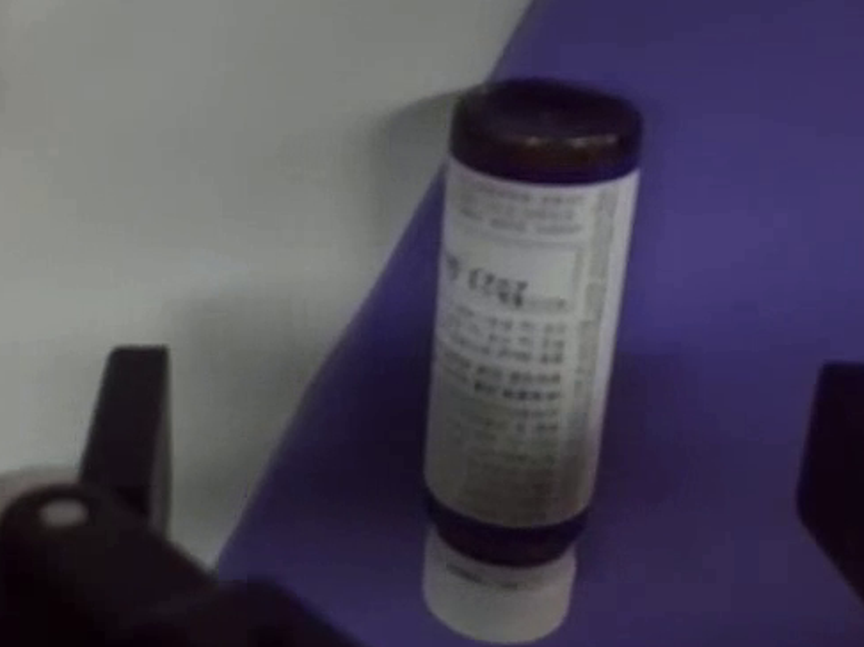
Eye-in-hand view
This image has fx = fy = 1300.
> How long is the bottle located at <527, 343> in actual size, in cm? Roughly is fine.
8 cm.
